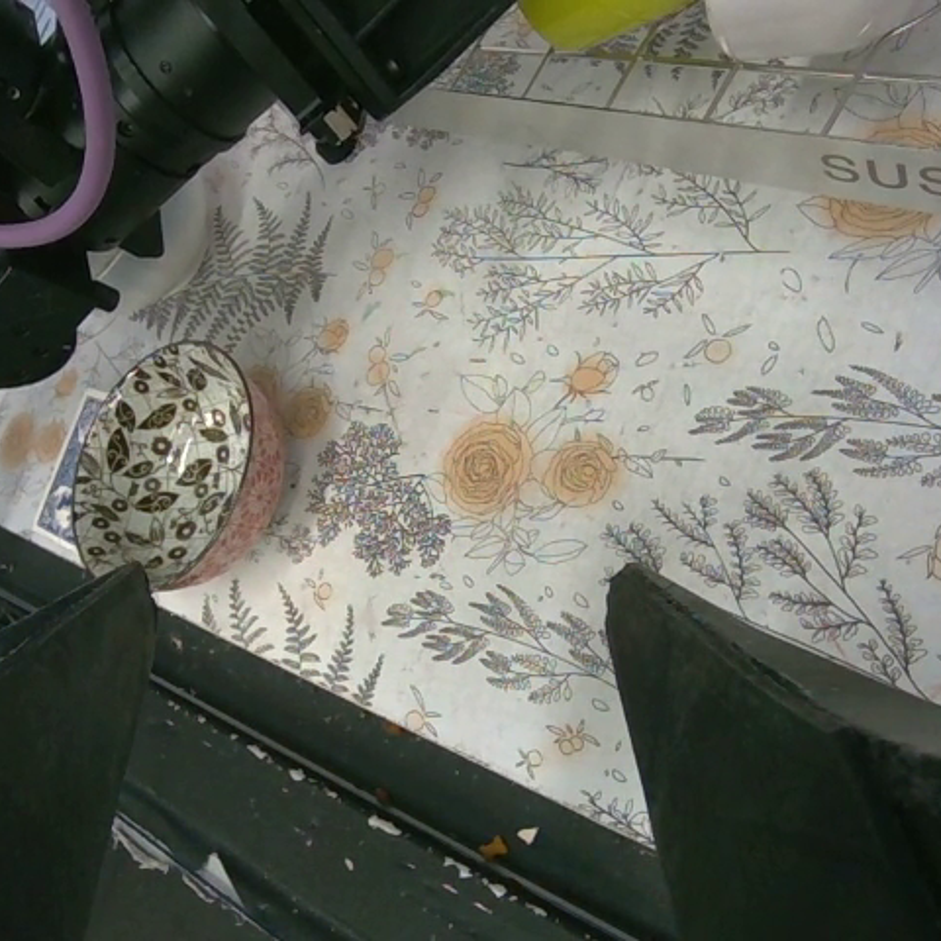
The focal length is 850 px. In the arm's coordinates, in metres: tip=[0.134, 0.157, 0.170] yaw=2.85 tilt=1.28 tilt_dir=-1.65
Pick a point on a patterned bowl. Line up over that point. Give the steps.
Patterned bowl: pixel (181, 455)
Spot straight below the gripper: (677, 675)
Offset right in the image ≈ -0.228 m
Offset up in the image ≈ 0.123 m
Image right, in the arm's axes = (cos(yaw), sin(yaw)) = (cos(2.85), sin(2.85)) = (-0.958, 0.287)
Image up, in the arm's axes = (-sin(yaw), cos(yaw)) = (-0.287, -0.958)
Move = offset right * image right + offset up * image up = -0.228 * (-0.958, 0.287) + 0.123 * (-0.287, -0.958) = (0.183, -0.183) m
New position = tip + move = (0.134, 0.157) + (0.183, -0.183) = (0.317, -0.026) m
Distance to move = sqrt(0.183^2 + (-0.183)^2) = 0.259 m
Lined up to begin with (within 0.02 m)? 0.259 >= 0.02, so no
